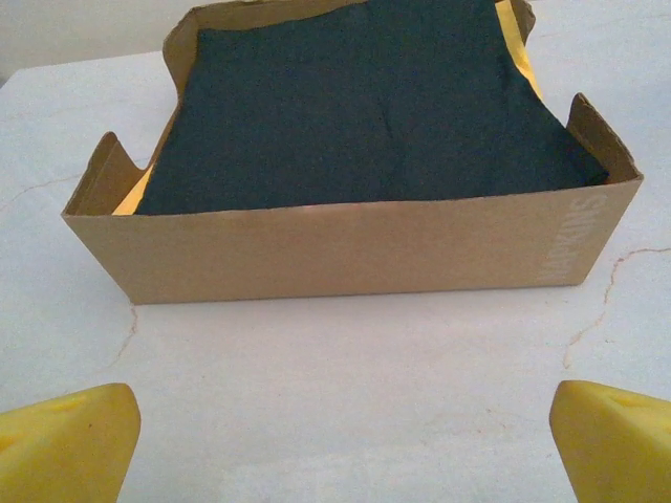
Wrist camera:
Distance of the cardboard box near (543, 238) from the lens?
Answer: 15.0 cm
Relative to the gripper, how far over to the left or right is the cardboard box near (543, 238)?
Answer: 7.4 cm right
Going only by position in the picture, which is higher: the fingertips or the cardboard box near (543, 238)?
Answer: the cardboard box near (543, 238)
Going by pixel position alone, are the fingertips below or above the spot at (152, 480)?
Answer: above
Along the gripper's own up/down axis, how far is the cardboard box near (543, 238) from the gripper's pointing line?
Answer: 1.1 cm up
